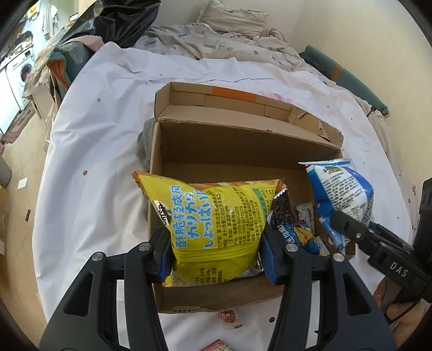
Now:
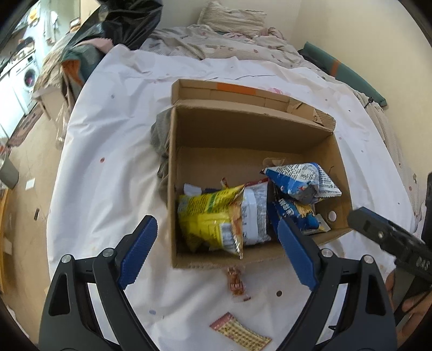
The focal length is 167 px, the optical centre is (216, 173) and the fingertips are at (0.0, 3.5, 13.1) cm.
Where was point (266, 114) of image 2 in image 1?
[269, 131]
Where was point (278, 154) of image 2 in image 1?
[279, 171]
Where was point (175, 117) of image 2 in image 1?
[158, 133]
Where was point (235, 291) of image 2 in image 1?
[225, 320]
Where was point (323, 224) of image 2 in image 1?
[322, 249]
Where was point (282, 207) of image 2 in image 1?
[282, 234]
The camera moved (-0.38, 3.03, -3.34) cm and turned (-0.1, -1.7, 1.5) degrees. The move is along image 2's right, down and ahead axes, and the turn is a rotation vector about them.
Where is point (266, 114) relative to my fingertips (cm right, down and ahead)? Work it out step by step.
In image 1: (269, 131)
Lens distortion: too large to triangulate
Depth by eye ≈ 21.4 cm
Right of the camera ≈ 6.9 cm
Down from the camera ≈ -8.1 cm
Offset = (right, down, depth) - fingertips = (6.9, -8.1, 21.4) - (0.0, 3.5, 13.1) = (6.9, -11.6, 8.3) cm
If I closed now, would that point be between the fingertips? no
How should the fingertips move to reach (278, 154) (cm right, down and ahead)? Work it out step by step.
In image 1: (279, 171)
Lens distortion: too large to triangulate
Depth by eye ≈ 32.2 cm
Right of the camera ≈ 12.5 cm
Down from the camera ≈ -3.8 cm
Offset = (right, down, depth) - fingertips = (12.5, -3.8, 32.2) - (0.0, 3.5, 13.1) = (12.5, -7.3, 19.1) cm
If I closed now, would that point be between the fingertips? no
